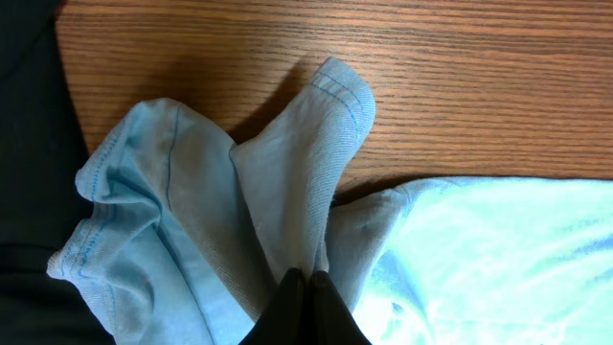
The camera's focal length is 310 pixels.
Taking depth into account, what's the distance between the spot at (x=285, y=329) and the spot at (x=362, y=238)?
[1] 7 centimeters [2] 13 centimeters
2
Which is closer to the camera if you compare the spot at (x=207, y=287) and the spot at (x=285, y=329)?
[1] the spot at (x=207, y=287) [2] the spot at (x=285, y=329)
2
dist the spot at (x=397, y=103) to the spot at (x=62, y=240)?
[1] 22 centimeters [2] 35 centimeters
1
Estimate the camera's range to the spot at (x=62, y=240).
[1] 9 centimeters [2] 13 centimeters [3] 19 centimeters
3
